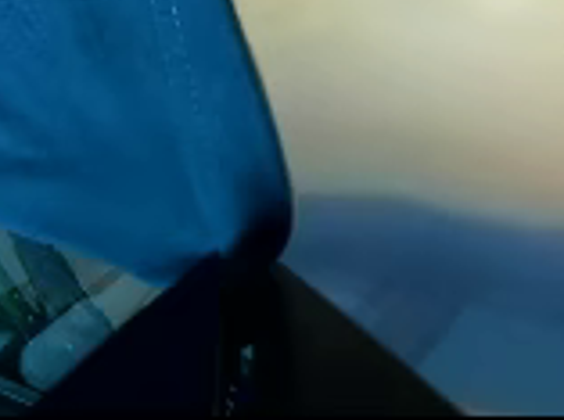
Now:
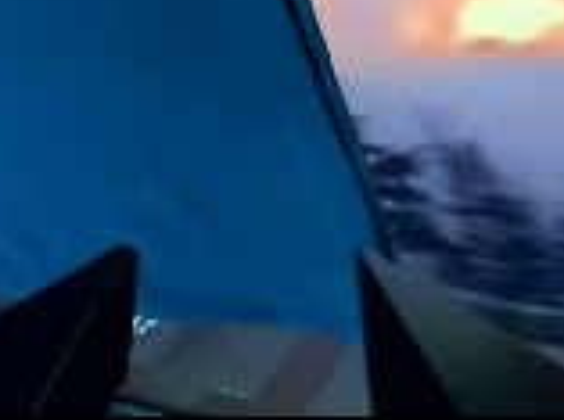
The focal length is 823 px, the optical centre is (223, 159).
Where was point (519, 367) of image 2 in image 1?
on the gripper
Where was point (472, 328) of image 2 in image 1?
on the gripper
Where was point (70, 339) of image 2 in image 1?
on the gripper
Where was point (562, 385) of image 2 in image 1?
on the gripper
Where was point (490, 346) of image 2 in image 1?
on the gripper
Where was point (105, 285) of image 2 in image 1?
on the gripper
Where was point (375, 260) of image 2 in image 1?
on the gripper
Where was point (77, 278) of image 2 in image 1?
on the gripper
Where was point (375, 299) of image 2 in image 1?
on the gripper
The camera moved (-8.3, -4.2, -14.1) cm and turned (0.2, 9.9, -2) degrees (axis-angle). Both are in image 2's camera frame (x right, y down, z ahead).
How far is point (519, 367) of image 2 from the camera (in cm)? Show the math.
In image 1: it moves with the camera, so can't triangulate
Depth by eye ~ 14.2 cm
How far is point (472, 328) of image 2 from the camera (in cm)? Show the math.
In image 1: it moves with the camera, so can't triangulate
Depth by eye ~ 16.1 cm
